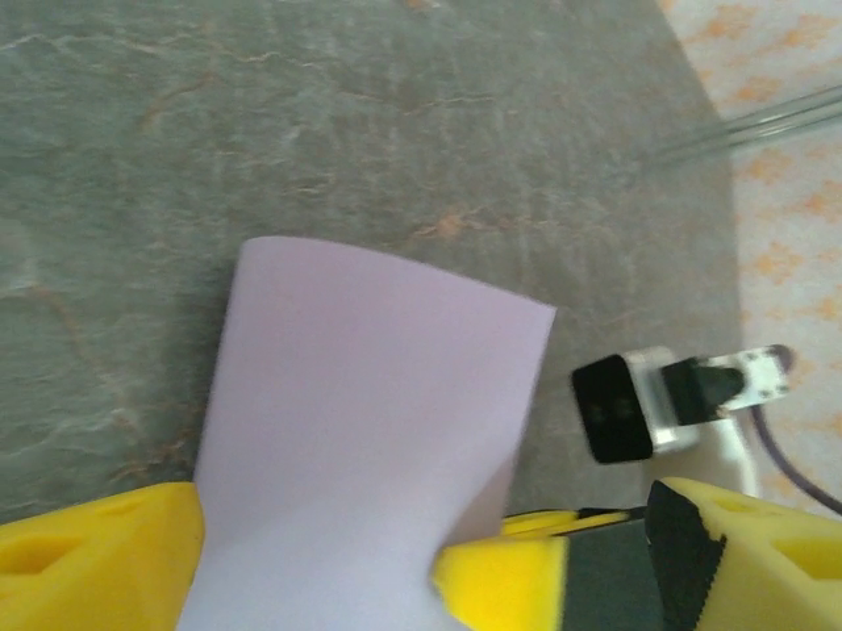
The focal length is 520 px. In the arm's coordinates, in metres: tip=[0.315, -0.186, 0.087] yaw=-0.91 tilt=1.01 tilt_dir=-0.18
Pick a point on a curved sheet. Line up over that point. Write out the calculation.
Curved sheet: pixel (369, 421)
Going straight down, the gripper lands at: (263, 480)
Gap right in the image ≈ 0.022 m
Gap up in the image ≈ 0.014 m
Image right, in the arm's axes = (cos(yaw), sin(yaw)) = (cos(-0.91), sin(-0.91)) = (0.614, -0.790)
Image up, in the arm's axes = (-sin(yaw), cos(yaw)) = (0.790, 0.614)
Move = gap right × image right + gap up × image up = 0.022 × (0.614, -0.790) + 0.014 × (0.790, 0.614) = (0.025, -0.009) m
Goal = tip + move = (0.315, -0.186) + (0.025, -0.009) = (0.340, -0.195) m
Distance to move = √(0.025² + (-0.009)²) = 0.027 m
Already lined up (within 0.02 m)? 0.027 ≥ 0.02, so no
